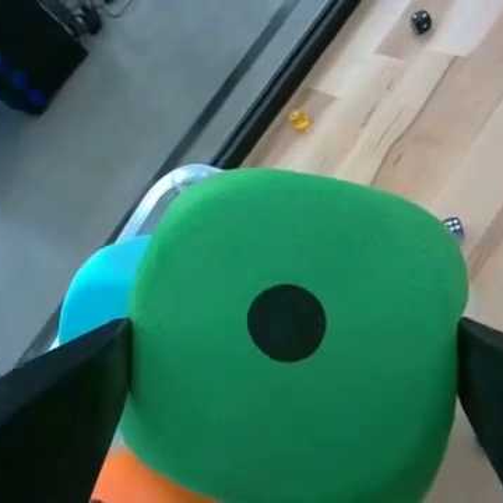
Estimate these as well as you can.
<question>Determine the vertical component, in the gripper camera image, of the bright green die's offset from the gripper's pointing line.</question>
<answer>0.8 centimetres up</answer>
